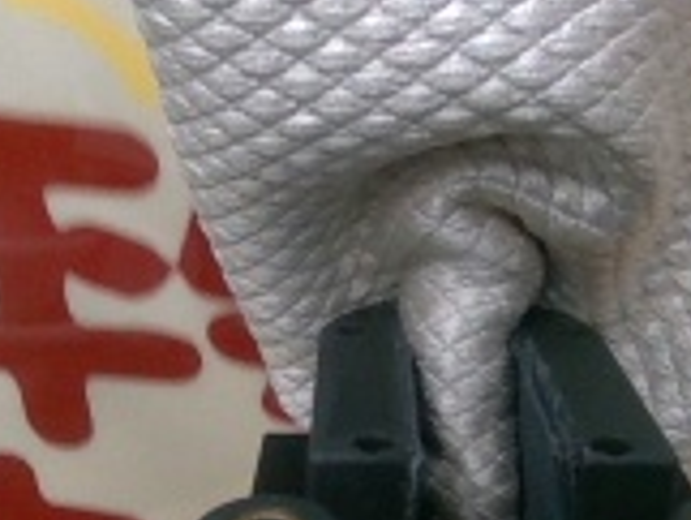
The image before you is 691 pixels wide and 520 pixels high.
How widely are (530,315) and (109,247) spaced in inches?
1.90

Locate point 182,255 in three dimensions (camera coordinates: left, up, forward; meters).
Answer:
(0.017, 0.000, 0.098)

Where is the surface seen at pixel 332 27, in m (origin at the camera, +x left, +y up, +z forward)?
(0.001, 0.019, 0.078)

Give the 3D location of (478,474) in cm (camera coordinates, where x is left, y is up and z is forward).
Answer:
(-1.3, -2.1, 8.7)

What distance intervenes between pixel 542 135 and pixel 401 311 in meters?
0.02

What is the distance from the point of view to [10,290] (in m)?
0.11

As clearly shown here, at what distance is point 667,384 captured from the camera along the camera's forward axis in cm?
9.6

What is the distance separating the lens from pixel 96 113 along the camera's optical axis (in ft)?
0.33

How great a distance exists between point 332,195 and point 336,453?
0.02 meters

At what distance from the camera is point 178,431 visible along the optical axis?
0.12 meters

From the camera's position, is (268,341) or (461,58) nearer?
(461,58)

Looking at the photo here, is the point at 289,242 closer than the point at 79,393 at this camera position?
Yes

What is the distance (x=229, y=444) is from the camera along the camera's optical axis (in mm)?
122

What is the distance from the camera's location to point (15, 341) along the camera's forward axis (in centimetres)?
11.5

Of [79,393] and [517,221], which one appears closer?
[517,221]

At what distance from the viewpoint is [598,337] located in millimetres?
92

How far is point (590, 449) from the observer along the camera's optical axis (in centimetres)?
7.3

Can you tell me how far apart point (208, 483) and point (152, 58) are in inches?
2.55

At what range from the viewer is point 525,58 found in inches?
3.09
